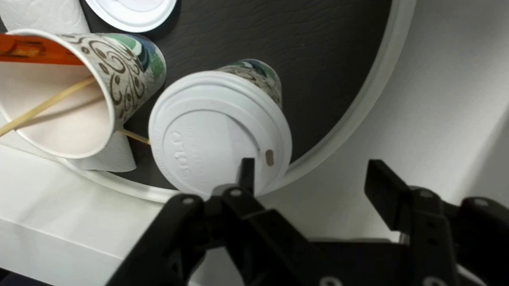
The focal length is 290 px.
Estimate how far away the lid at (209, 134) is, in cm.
17.8
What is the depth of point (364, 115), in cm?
27.3
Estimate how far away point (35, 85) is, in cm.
21.7
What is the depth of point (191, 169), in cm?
18.1
